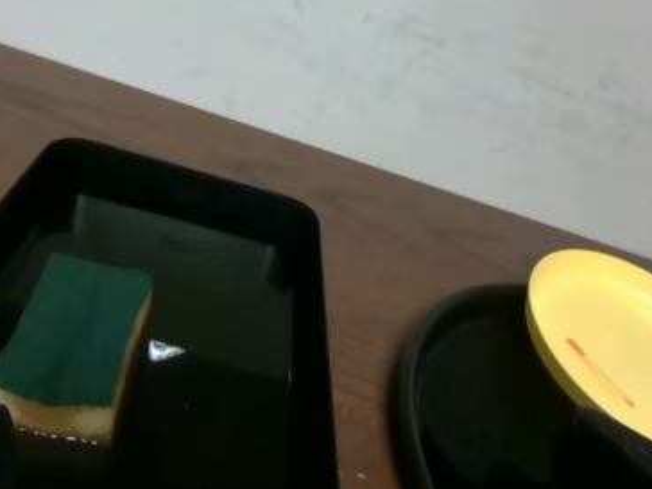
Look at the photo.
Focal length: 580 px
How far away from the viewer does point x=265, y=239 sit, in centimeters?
43.2
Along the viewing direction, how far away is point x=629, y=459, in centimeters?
8.0
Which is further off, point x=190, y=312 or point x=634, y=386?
point x=634, y=386
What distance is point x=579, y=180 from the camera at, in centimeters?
64.2
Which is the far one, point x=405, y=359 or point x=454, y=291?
point x=454, y=291
